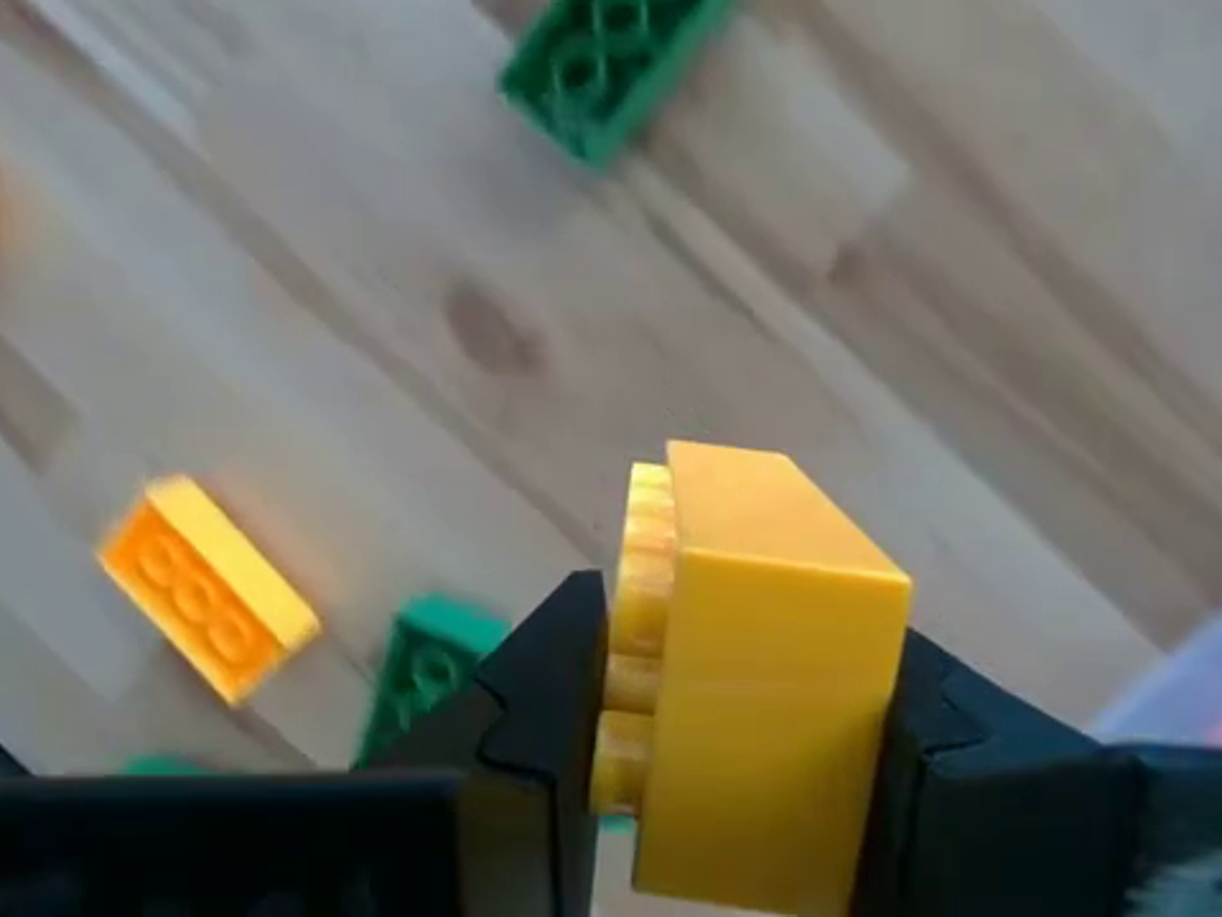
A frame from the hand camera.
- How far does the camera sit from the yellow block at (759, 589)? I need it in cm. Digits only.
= 7.2
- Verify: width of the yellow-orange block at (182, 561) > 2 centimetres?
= Yes
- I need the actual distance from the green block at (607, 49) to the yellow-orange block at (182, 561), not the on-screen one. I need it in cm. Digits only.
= 19.2
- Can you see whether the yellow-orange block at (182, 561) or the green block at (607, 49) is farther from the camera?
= yellow-orange block
